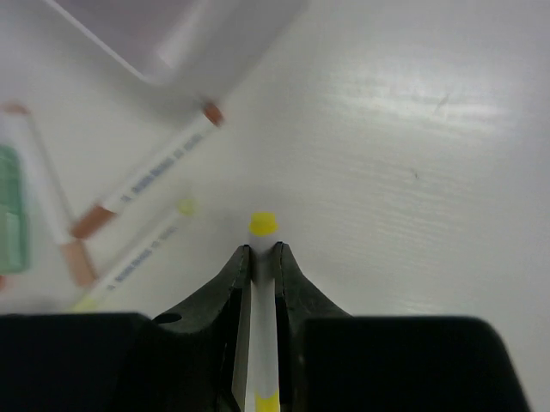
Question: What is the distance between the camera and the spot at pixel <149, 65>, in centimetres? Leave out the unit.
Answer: 20.2

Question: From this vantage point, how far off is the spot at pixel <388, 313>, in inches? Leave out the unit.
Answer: 8.3

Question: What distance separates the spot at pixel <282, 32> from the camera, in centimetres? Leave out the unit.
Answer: 19.0

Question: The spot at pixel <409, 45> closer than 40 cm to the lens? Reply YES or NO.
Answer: YES

